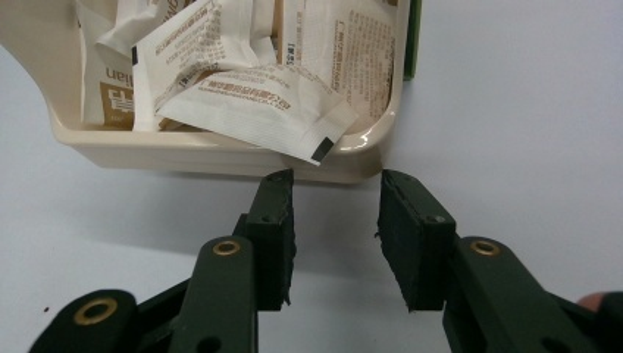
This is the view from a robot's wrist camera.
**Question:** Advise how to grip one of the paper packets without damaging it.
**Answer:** Pinch it gently by one edge.

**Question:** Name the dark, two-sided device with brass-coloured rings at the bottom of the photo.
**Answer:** A robotic gripper

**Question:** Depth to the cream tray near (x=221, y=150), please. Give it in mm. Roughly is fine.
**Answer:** The distance between the camera and the cream tray near (x=221, y=150) comes out to 96 millimeters.

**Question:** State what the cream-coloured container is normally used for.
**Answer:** It is used for holding and organising small items.

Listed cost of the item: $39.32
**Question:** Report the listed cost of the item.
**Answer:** $39.32

